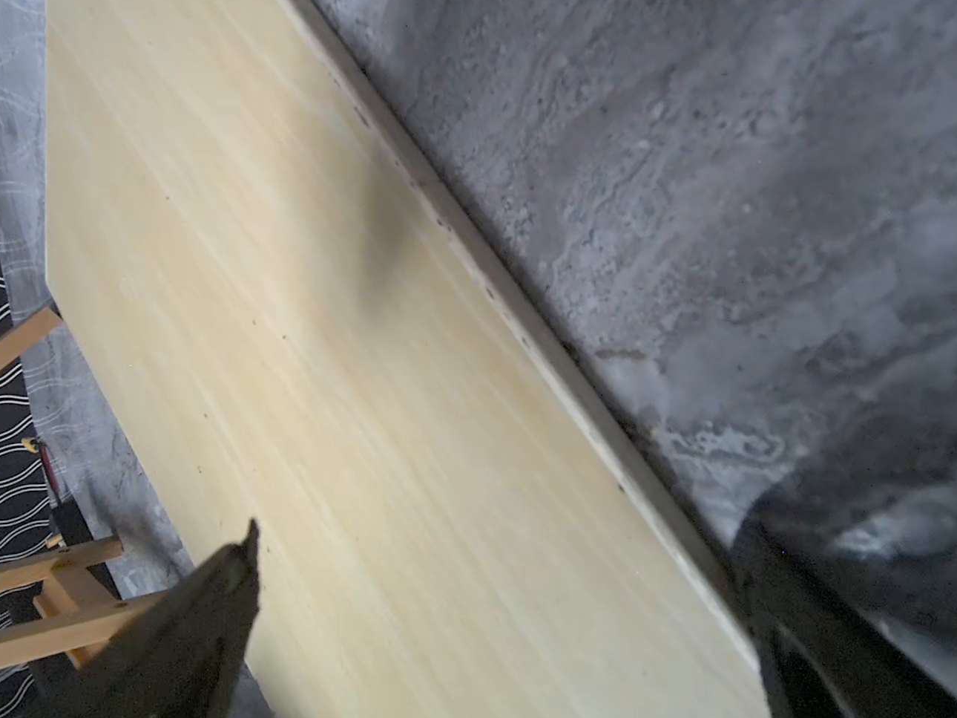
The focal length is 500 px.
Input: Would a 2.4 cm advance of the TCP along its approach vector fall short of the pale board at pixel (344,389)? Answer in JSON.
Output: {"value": true}
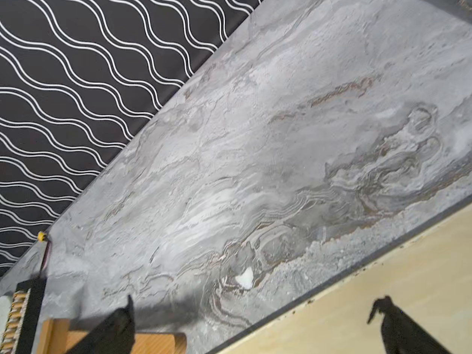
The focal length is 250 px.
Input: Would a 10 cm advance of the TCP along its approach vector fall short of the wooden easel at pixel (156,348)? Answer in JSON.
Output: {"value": false}
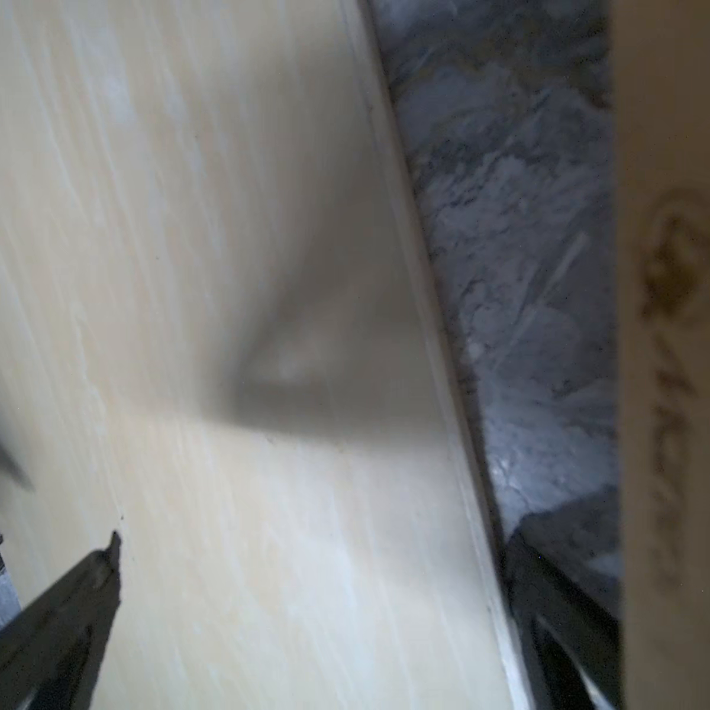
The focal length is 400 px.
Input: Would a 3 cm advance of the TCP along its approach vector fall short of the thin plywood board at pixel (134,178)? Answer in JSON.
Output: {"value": true}
